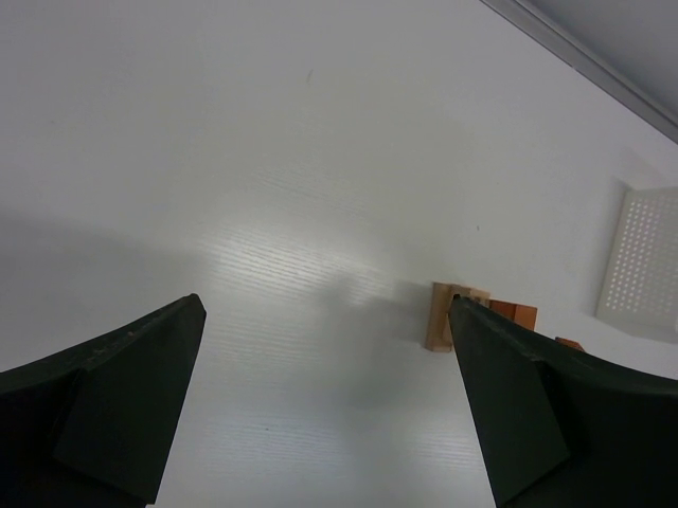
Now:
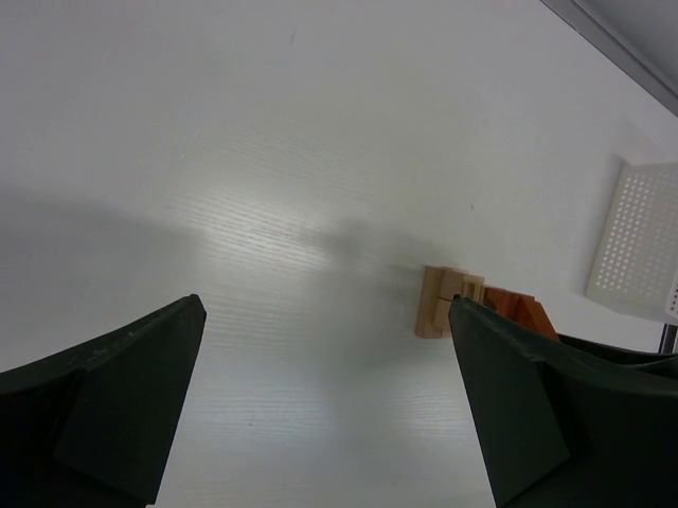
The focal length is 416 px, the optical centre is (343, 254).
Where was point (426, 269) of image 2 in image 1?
[434, 285]
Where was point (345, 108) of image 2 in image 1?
[355, 137]
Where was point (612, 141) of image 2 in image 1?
[614, 167]
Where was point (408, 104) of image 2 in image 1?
[412, 133]
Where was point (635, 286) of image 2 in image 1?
[644, 306]
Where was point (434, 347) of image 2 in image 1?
[445, 364]
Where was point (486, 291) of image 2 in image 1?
[491, 303]
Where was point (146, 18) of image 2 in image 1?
[181, 62]
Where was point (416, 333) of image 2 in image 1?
[426, 347]
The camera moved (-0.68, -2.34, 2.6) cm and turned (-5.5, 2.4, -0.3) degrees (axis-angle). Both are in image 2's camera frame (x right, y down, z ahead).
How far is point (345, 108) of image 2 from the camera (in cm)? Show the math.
Same point in image 1: (355, 137)
Lens distortion: small
With the camera's turn undone = (355, 137) rotated by (5.5, -2.4, 0.3) degrees = (338, 93)
Parallax in y = 93 - 108 = -15 px
Pixels from centre = 93 - 254 = -161 px
Depth = (focal length * move down - pixels from centre * move ahead) / parallax = (416 * (-2.34) - (-161) * 2.6) / (-15) = (-973.44 - (-418.6)) / (-15) = -554.84 / (-15) = 37.0 cm
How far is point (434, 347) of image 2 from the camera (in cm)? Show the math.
Same point in image 1: (445, 364)
Lens distortion: small
With the camera's turn undone = (445, 364) rotated by (5.5, -2.4, 0.3) degrees = (424, 322)
Parallax in y = 322 - 347 = -25 px
Pixels from centre = 322 - 254 = 68 px
Depth = (focal length * move down - pixels from centre * move ahead) / parallax = (416 * (-2.34) - 68 * 2.6) / (-25) = (-973.44 - 176.8) / (-25) = -1150.24 / (-25) = 46.0 cm
